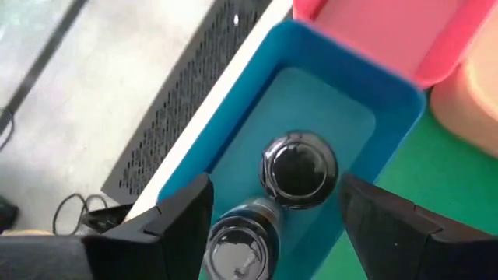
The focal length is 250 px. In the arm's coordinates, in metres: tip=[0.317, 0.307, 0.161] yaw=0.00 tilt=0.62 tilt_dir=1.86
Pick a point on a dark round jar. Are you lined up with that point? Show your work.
Dark round jar: at (298, 169)
Spot straight below the gripper: (281, 190)
Gap right in the picture ≈ 0.010 m
Gap up in the picture ≈ 0.012 m
Picture right, in the arm's axes = (cos(yaw), sin(yaw)) = (cos(0.00), sin(0.00)) = (1.000, 0.000)
Picture up, in the arm's axes = (-sin(yaw), cos(yaw)) = (0.000, 1.000)
Move = gap right · picture right + gap up · picture up = 0.010 · (1.000, 0.000) + 0.012 · (0.000, 1.000) = (0.010, 0.012) m
Target = tip + move = (0.317, 0.307) + (0.010, 0.012) = (0.327, 0.319) m
Distance to move = √(0.010² + 0.012²) = 0.016 m
Lined up (within 0.02 m)? 0.016 < 0.02, so yes
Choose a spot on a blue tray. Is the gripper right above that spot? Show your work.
Blue tray: at (341, 109)
Spot straight below the gripper: (281, 190)
Gap right in the picture ≈ 0.052 m
Gap up in the picture ≈ 0.082 m
Picture right, in the arm's axes = (cos(yaw), sin(yaw)) = (cos(0.00), sin(0.00)) = (1.000, 0.000)
Picture up, in the arm's axes = (-sin(yaw), cos(yaw)) = (0.000, 1.000)
Move = gap right · picture right + gap up · picture up = 0.052 · (1.000, 0.000) + 0.082 · (0.000, 1.000) = (0.052, 0.082) m
Target = tip + move = (0.317, 0.307) + (0.052, 0.082) = (0.369, 0.389) m
Distance to move = √(0.052² + 0.082²) = 0.097 m
Lined up (within 0.02 m)? 0.097 ≥ 0.02, so no
